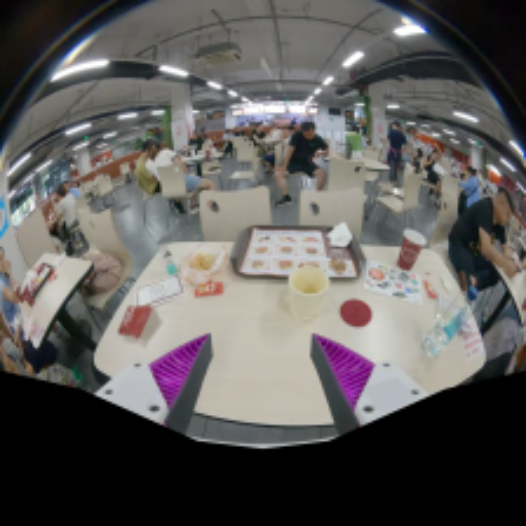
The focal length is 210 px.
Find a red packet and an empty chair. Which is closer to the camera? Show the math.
Red packet: pixel (137, 320), depth ≈ 44.7 cm
Empty chair: pixel (235, 210), depth ≈ 95.6 cm
Depths: 44.7 < 95.6
Closer: red packet
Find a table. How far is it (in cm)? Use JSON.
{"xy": [247, 329], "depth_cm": 47.1}
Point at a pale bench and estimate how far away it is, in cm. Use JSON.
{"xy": [259, 353], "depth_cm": 42.1}
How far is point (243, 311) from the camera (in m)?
0.518
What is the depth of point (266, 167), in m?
4.237
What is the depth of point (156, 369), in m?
0.087
